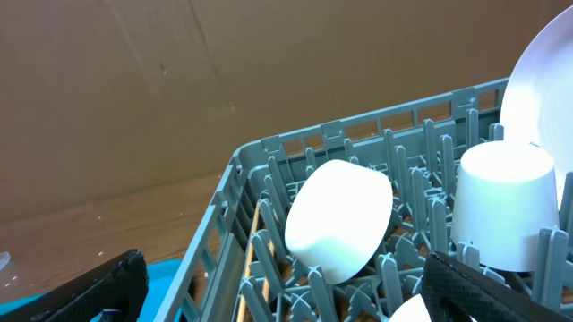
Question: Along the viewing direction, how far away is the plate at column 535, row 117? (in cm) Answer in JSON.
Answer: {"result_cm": 29.9}

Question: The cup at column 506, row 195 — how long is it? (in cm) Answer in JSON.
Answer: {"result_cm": 10.0}

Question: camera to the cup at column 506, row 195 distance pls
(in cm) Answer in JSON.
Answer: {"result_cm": 20.4}

